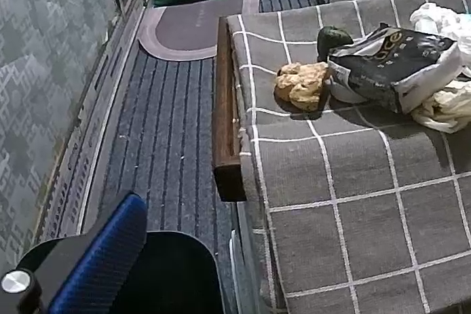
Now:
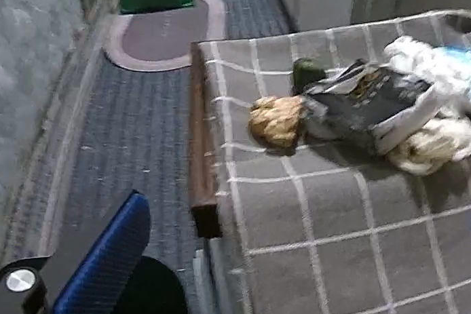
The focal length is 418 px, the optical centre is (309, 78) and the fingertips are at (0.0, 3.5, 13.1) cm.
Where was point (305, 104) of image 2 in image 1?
[329, 69]
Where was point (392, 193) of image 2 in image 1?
[417, 151]
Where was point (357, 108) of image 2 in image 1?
[381, 68]
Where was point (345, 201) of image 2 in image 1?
[367, 159]
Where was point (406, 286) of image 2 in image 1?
[432, 247]
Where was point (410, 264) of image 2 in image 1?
[435, 224]
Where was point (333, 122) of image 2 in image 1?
[356, 82]
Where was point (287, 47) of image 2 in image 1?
[313, 18]
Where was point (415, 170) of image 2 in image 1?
[440, 128]
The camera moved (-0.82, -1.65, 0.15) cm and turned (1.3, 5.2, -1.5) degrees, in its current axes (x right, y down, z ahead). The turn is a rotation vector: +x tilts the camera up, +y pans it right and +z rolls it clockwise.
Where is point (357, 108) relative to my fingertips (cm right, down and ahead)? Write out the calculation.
Match in image 1: (381, 68)
Lens distortion: small
Without the rotation = (381, 68) rotated by (-1.3, -5.2, 1.5) degrees = (343, 79)
Parallax in y = 79 - 108 = -29 px
Pixels from centre = 79 - 78 = 1 px
Depth = (focal length × move down - pixels from centre × move ahead) / parallax = (418 × (-1.65) - 1 × 0.15) / (-29) = (-689.7 - 0.15) / (-29) = -689.85 / (-29) = 23.8 cm
Right of the camera = (x - centre x) × depth / focal length = (357 - 309) × 23.8 / 418 = 2.7 cm
Down from the camera = (y - centre y) × depth / focal length = (108 - 78) × 23.8 / 418 = 1.7 cm
Offset = (right, down, depth) - fingertips = (2.7, 1.7, 23.8) - (0.0, 3.5, 13.1) = (2.7, -1.8, 10.7) cm
If I closed now, would that point be between the fingertips? no
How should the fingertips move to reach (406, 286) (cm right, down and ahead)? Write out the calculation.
Match in image 1: (432, 247)
Lens distortion: too large to triangulate
Depth by eye ≈ 18.8 cm
Right of the camera ≈ 4.9 cm
Down from the camera ≈ 10.5 cm
Offset = (right, down, depth) - fingertips = (4.9, 10.5, 18.8) - (0.0, 3.5, 13.1) = (4.9, 7.0, 5.7) cm
If I closed now, would that point be between the fingertips? no
